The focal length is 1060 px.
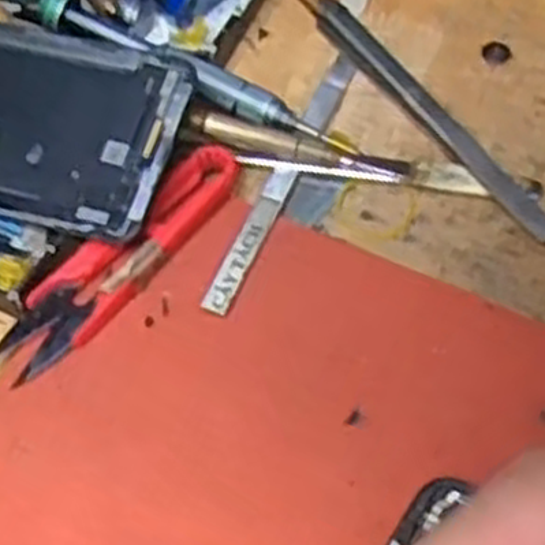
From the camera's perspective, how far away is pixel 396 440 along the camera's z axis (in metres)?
0.31

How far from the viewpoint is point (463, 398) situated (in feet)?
1.04

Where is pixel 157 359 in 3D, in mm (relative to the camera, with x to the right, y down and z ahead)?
(-36, 27, 333)

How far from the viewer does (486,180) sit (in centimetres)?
36.3

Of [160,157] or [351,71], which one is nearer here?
[160,157]

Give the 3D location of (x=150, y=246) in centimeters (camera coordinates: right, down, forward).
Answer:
(-3.9, -0.8, 34.6)

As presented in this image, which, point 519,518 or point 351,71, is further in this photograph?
point 351,71

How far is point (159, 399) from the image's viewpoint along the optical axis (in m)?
0.33

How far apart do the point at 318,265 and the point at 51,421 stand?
0.10m

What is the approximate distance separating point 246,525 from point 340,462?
0.108 feet

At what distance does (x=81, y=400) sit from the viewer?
327 millimetres

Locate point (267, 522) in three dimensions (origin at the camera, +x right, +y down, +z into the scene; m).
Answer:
(-0.002, 0.071, 0.302)

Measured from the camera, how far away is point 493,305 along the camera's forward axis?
0.34 metres

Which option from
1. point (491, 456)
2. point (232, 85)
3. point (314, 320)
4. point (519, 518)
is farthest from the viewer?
point (232, 85)

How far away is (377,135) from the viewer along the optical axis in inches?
15.10

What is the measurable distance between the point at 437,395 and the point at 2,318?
0.470ft

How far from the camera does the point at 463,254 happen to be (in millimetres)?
352

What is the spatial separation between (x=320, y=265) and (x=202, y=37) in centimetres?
11.3

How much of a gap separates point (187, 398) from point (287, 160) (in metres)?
0.09

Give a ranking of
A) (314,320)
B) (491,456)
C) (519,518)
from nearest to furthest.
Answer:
(519,518), (491,456), (314,320)

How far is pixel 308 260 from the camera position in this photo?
34.9 centimetres

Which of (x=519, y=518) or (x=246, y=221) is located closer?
(x=519, y=518)

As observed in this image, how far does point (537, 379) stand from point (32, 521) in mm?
155
